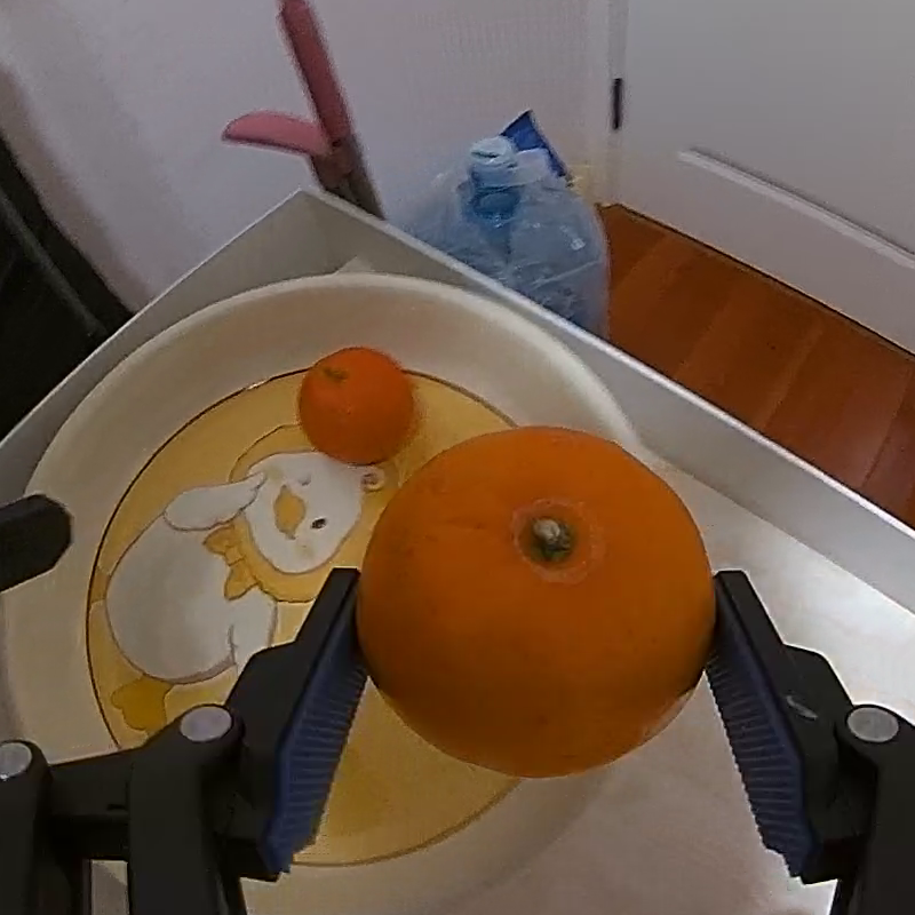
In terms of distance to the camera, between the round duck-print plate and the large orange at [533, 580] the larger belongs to the round duck-print plate.
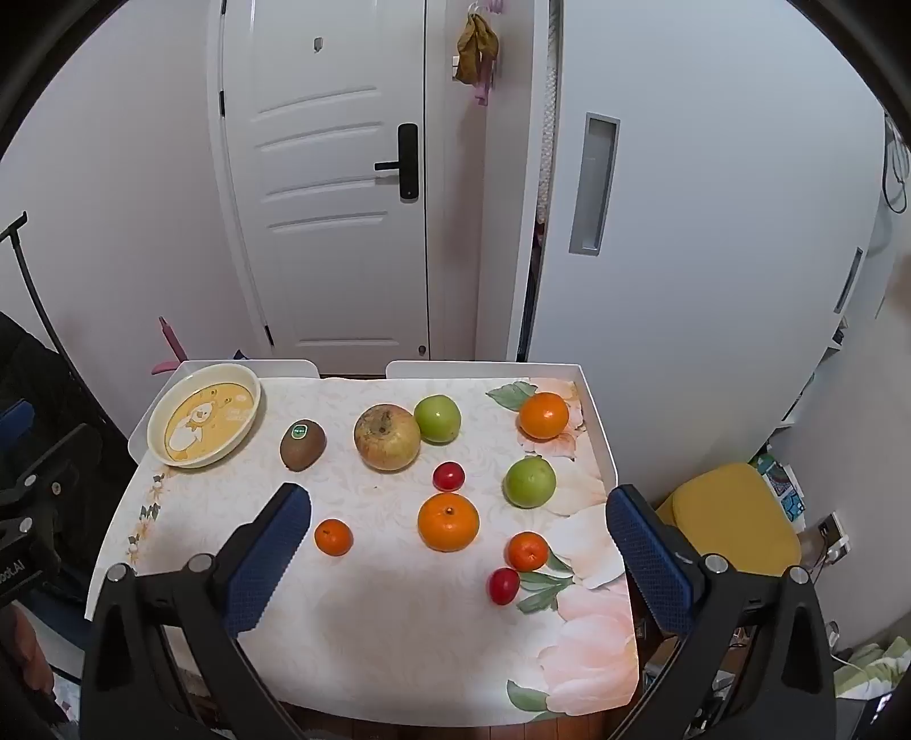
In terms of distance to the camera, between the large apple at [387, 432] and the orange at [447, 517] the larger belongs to the large apple.
